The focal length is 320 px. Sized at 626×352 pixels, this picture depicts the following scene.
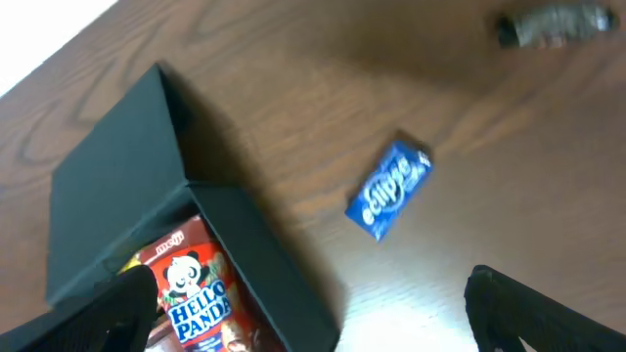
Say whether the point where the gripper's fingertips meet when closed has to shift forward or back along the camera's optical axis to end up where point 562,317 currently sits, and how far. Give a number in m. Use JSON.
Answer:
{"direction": "back", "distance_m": 0.029}

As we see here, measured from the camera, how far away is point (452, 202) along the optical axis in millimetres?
271

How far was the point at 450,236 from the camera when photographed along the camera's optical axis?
0.271 metres

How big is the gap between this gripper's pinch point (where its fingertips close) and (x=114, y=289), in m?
0.051

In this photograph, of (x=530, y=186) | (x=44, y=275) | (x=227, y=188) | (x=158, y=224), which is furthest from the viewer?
(x=44, y=275)

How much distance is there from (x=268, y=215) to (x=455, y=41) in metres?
0.235

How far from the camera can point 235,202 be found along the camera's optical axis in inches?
11.79

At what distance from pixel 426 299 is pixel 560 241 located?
11.4cm

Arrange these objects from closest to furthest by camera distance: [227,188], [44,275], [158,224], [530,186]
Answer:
1. [530,186]
2. [158,224]
3. [227,188]
4. [44,275]

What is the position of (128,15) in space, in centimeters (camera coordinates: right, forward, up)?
(-22.3, 38.7, 19.6)

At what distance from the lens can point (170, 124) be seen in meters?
0.291

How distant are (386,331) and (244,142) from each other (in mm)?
229

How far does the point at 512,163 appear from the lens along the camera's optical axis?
0.846 ft

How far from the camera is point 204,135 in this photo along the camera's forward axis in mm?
348

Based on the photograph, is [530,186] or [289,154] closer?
[530,186]

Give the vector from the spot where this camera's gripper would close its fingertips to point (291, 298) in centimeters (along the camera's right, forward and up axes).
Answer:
(-1.5, 17.6, -7.1)

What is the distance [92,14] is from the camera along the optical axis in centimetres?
40.1

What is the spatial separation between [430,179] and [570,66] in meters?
0.137

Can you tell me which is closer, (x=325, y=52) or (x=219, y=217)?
(x=219, y=217)

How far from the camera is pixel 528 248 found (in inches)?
9.96

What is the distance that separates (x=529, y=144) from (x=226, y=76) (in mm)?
293

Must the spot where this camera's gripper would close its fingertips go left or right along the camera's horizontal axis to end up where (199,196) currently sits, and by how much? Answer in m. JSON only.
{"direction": "left", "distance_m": 0.090}

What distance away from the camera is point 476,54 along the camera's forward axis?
26.8cm

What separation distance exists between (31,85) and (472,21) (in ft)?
1.812

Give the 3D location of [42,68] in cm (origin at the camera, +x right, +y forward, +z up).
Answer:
(-36.7, 43.1, 14.5)

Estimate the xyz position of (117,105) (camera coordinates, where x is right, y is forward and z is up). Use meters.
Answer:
(-0.220, 0.361, 0.080)

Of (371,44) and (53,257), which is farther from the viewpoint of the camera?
(53,257)
